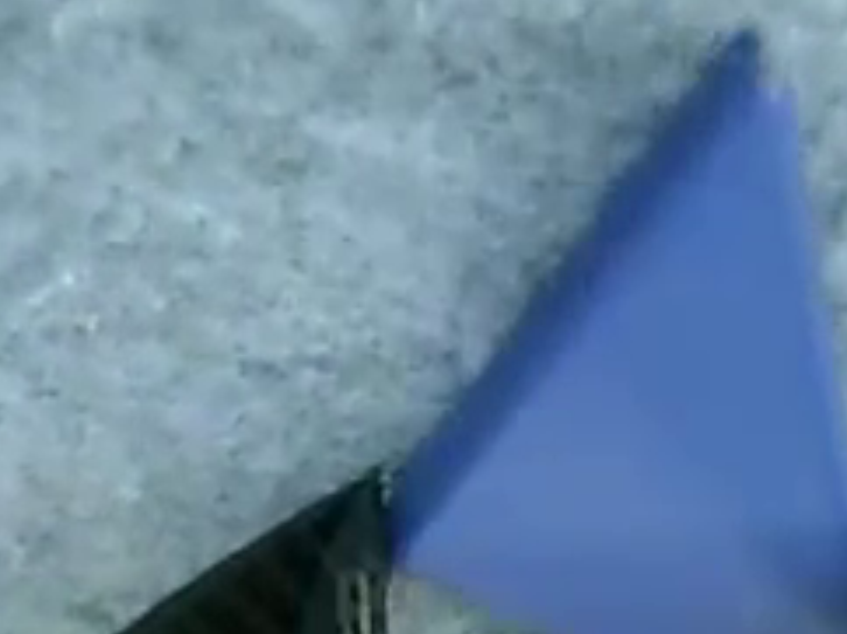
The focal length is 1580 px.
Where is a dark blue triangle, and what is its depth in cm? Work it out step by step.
Position in the image: (645, 492)
Edge pixels: (404, 467), (841, 405)
Size in the image = √((841 − 404)² + (467 − 405)²) = 441 px
Real size ≈ 3.3 cm
Distance = focal length × real size / size in the image = 1580 × 3.3 / 441 = 11.8 cm
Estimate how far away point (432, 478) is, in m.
0.116
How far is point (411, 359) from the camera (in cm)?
11.5
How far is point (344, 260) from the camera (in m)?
0.111
